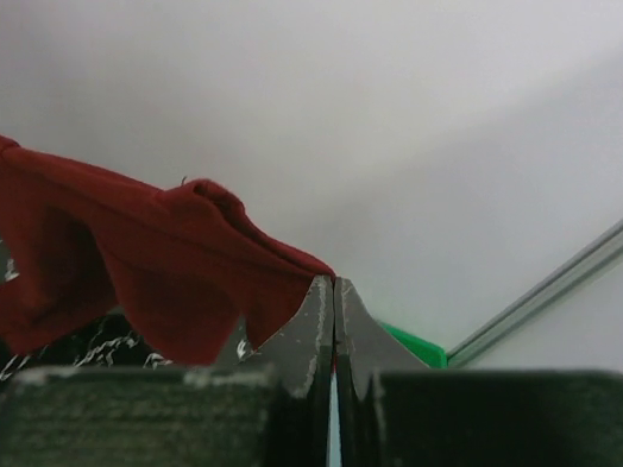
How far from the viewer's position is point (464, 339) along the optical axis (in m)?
0.776

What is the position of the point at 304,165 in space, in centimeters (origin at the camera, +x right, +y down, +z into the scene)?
(-0.8, -9.1, 62.9)

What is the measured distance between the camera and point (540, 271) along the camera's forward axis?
63.3 cm

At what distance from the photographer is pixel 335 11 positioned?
48.6cm

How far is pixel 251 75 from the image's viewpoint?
1.847ft

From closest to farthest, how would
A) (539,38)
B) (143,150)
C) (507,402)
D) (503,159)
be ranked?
(507,402), (539,38), (503,159), (143,150)

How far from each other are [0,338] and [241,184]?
365mm

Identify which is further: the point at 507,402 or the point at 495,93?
the point at 495,93

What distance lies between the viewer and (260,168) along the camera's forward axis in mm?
654

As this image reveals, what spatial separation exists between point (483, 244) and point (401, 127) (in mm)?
208

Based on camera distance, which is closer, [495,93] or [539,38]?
[539,38]

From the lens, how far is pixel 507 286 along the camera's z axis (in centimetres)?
67.0

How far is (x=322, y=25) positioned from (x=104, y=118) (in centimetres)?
35.7

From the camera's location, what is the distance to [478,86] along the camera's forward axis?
49.2 cm

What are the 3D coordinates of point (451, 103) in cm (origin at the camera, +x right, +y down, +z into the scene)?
(15.8, -14.6, 51.4)

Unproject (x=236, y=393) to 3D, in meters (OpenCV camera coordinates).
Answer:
(-0.006, 0.014, 0.040)

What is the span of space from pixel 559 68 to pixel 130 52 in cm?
50.1

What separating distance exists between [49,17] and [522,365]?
0.769 metres

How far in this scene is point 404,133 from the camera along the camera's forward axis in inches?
21.86

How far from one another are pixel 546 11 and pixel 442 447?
0.503 m

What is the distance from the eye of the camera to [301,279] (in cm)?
15.5

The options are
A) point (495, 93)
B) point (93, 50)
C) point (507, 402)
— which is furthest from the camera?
point (93, 50)

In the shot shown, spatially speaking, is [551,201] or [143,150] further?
[143,150]
